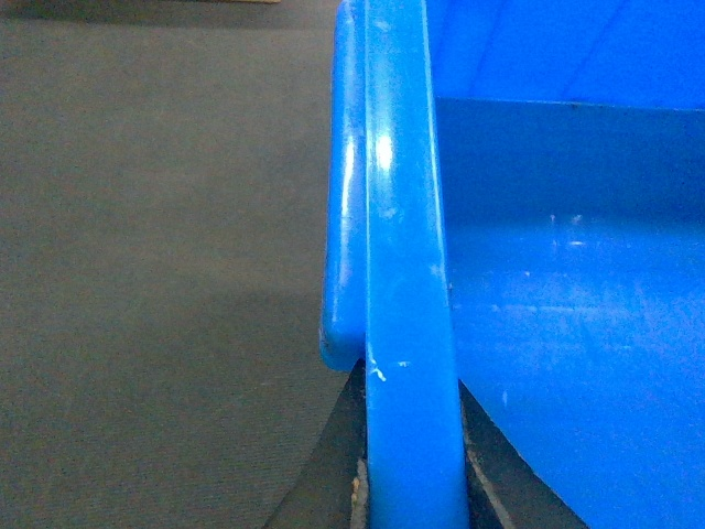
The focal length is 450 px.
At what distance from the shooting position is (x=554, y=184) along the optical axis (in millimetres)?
287

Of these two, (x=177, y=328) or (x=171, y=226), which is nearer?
(x=177, y=328)

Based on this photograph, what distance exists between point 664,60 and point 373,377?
30.5 centimetres

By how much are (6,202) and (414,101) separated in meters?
0.58

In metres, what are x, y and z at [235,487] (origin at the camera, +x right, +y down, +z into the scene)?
(-0.083, 0.139, 0.288)

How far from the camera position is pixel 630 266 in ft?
0.88

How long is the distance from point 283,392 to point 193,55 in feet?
1.74

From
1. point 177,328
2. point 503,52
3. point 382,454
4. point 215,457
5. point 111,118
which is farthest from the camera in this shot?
point 111,118

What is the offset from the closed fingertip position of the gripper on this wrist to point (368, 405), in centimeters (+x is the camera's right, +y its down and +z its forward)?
(-0.8, -0.2, -3.0)

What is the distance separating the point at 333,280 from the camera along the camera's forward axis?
81mm

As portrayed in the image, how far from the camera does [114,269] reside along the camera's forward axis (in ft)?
1.40

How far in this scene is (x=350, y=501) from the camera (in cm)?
6.8

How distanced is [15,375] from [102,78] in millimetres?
443

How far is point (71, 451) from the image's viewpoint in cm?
31.0

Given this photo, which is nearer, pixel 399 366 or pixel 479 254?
pixel 399 366

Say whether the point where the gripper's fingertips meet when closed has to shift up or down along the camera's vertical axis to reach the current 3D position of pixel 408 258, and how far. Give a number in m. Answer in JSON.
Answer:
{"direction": "up", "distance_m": 0.026}

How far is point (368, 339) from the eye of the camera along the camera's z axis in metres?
0.07

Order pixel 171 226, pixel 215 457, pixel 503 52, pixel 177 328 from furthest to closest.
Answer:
pixel 171 226
pixel 177 328
pixel 215 457
pixel 503 52

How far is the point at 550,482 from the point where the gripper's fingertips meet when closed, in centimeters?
15.1

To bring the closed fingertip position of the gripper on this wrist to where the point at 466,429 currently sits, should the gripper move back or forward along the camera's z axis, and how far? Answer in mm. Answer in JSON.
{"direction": "back", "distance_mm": 24}

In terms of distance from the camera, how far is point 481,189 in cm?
28.2

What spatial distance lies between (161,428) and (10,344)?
6.26 inches

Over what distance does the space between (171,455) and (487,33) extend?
0.34 metres

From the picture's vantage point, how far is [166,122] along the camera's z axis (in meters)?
0.54

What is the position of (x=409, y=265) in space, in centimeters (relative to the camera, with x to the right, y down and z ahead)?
(0.8, -0.2, 7.8)

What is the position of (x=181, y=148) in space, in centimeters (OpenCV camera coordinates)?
(-21.3, -14.9, 52.1)

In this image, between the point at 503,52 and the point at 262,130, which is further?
the point at 262,130
